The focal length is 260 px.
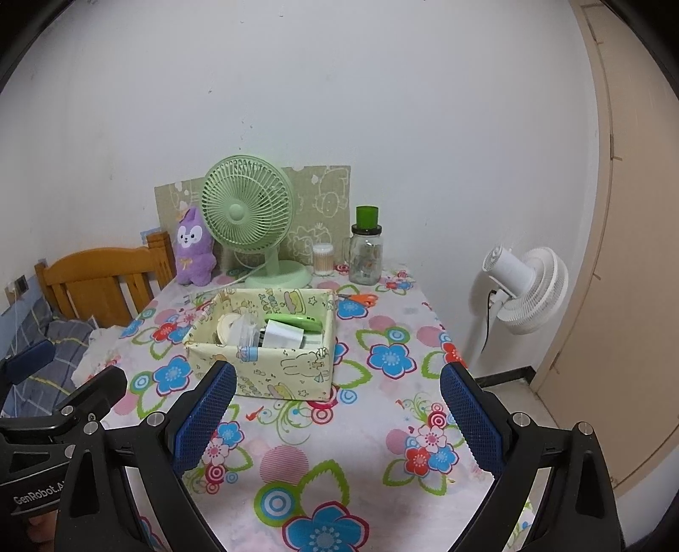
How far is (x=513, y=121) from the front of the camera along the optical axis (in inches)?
22.32

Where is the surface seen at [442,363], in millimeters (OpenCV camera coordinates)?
(173, 121, 397)

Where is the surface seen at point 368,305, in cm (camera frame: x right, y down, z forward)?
(6.6, 3.3, 56.0)

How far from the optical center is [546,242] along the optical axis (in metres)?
0.771

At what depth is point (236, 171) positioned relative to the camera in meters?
0.439

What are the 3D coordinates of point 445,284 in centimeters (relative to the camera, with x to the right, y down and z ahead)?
(36.6, -2.1, 83.2)

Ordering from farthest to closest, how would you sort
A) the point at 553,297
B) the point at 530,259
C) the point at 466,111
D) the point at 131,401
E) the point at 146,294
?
the point at 146,294 > the point at 530,259 > the point at 466,111 > the point at 553,297 > the point at 131,401

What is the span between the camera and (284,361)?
29.5 centimetres

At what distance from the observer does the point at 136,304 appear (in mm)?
757

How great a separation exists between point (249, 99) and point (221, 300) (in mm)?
541

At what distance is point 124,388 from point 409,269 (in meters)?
0.786

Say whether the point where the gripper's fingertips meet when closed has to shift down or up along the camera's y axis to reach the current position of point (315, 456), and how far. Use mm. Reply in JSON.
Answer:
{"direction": "down", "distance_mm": 160}

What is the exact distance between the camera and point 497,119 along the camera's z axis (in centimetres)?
57.0

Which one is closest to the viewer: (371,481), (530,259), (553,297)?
(371,481)

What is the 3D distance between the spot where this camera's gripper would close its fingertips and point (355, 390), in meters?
0.255

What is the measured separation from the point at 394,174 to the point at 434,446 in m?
0.650

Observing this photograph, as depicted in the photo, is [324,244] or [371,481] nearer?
[371,481]

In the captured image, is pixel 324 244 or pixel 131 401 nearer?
pixel 131 401

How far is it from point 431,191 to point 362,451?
26.80 inches

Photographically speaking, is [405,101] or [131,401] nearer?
[131,401]

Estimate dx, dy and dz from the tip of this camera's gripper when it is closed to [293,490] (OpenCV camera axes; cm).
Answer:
(-4.9, 18.3, 9.4)

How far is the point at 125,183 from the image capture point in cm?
58.6

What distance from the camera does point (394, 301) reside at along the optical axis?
0.575 meters

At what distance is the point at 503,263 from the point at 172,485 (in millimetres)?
774

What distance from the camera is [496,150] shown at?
0.621m

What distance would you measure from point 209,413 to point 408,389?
1.078ft

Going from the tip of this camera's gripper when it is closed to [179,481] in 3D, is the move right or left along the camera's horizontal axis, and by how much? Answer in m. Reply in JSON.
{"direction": "left", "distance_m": 0.041}
